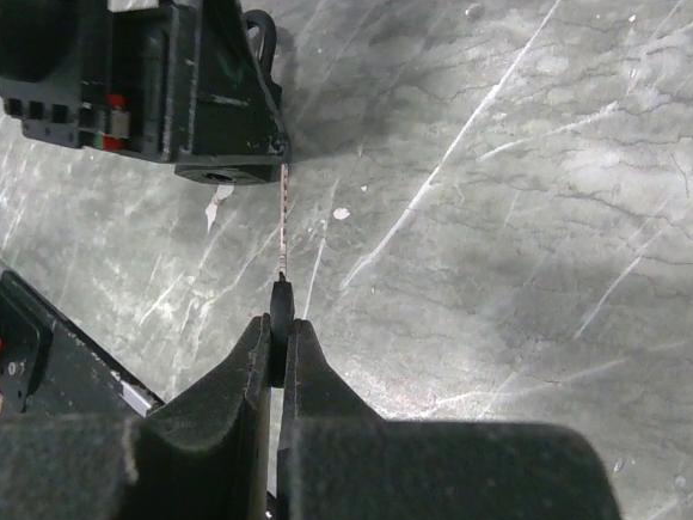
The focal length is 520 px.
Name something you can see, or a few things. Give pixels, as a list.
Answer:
- key (283, 236)

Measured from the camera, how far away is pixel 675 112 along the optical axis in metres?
0.16

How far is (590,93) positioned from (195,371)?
8.79 inches

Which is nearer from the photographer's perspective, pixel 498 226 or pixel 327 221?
pixel 498 226

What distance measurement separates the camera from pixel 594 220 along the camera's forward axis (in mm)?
173

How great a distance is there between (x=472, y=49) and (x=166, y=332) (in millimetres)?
217

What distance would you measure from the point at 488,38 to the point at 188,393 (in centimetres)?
17.4

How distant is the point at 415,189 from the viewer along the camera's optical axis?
0.21 m

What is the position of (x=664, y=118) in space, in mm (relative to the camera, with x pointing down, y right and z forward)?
(-43, 96, 165)

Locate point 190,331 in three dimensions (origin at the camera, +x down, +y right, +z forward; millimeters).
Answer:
(40, -87, 282)

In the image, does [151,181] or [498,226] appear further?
[151,181]

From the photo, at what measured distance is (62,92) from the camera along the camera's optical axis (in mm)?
174

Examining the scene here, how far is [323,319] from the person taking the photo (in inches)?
9.08

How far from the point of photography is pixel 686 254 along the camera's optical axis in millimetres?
158

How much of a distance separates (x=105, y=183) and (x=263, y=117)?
0.18 meters

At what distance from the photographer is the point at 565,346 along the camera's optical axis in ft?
0.57

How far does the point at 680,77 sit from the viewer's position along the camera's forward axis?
16.4 centimetres

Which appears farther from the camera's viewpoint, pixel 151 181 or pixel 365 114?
pixel 151 181
